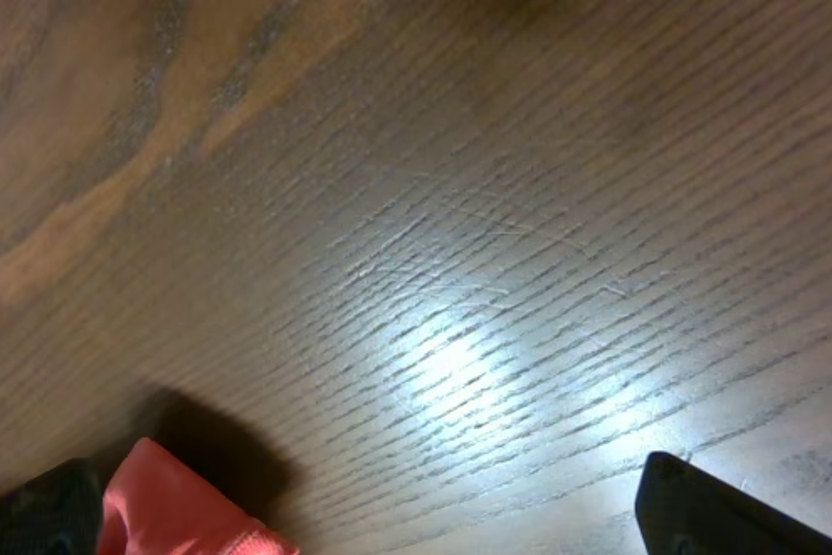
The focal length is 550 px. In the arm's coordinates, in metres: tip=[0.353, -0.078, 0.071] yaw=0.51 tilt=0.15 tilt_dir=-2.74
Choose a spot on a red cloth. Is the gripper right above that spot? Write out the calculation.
Red cloth: pixel (189, 554)
Where the gripper would land: (407, 308)
Error right in the image: about -0.069 m
Error up in the image: about -0.082 m
Image right, in the arm's axes = (cos(yaw), sin(yaw)) = (cos(0.51), sin(0.51)) = (0.873, 0.488)
Image up, in the arm's axes = (-sin(yaw), cos(yaw)) = (-0.488, 0.873)
Move = error right * image right + error up * image up = -0.069 * (0.873, 0.488) + (-0.082) * (-0.488, 0.873) = (-0.020, -0.105) m
Target = tip + move = (0.353, -0.078) + (-0.020, -0.105) = (0.333, -0.183) m
Length of the move = sqrt((-0.020)^2 + (-0.105)^2) = 0.107 m
Lined up (within 0.02 m)? 0.107 >= 0.02, so no
